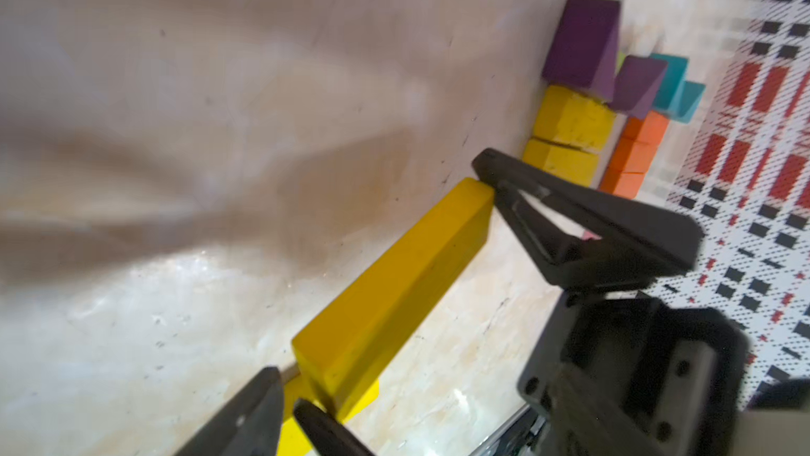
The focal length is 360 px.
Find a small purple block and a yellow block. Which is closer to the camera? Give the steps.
Small purple block: at (581, 56), depth: about 18.7 cm
Yellow block: at (353, 337), depth: about 9.9 cm
Comparison: 9.9 < 18.7
Closer: yellow block
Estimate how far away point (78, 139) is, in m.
0.080
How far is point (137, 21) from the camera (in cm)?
8.0
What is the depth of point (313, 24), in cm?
10.6
